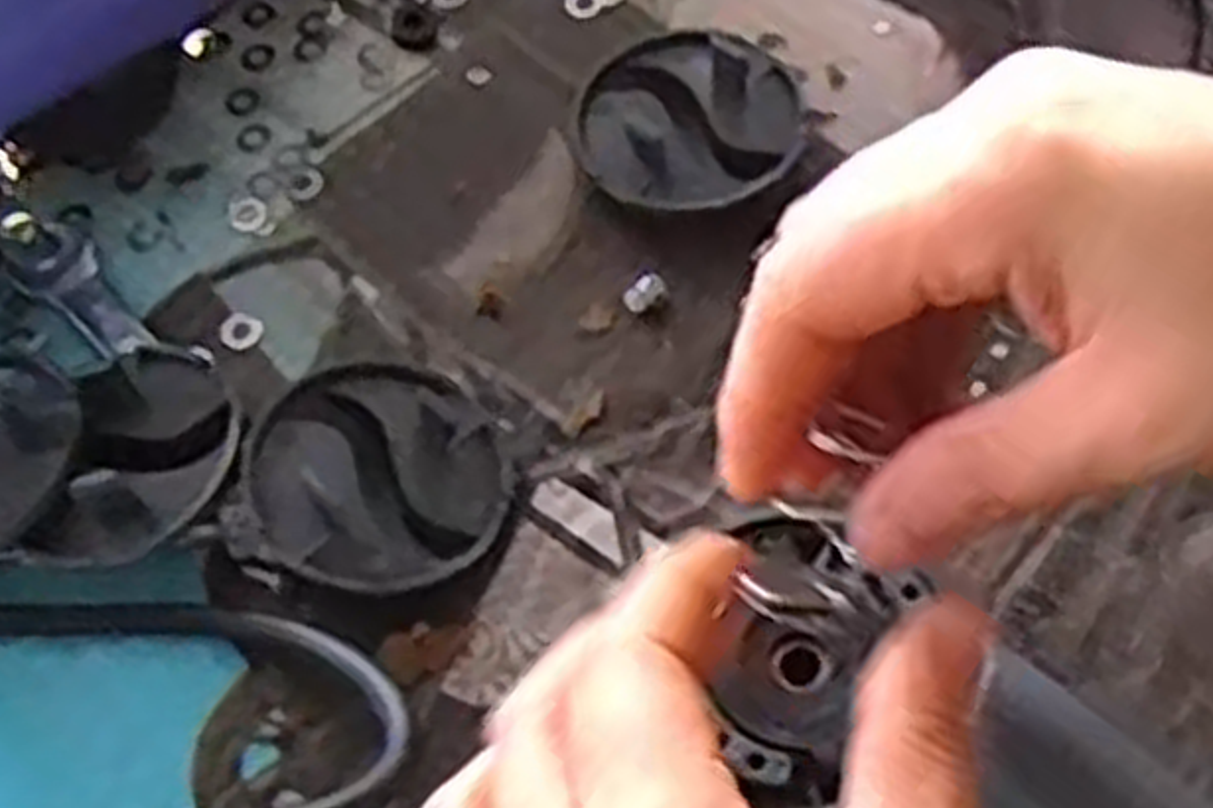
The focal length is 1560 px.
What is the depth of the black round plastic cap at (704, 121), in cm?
39.5
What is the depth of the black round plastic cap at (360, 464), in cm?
35.0
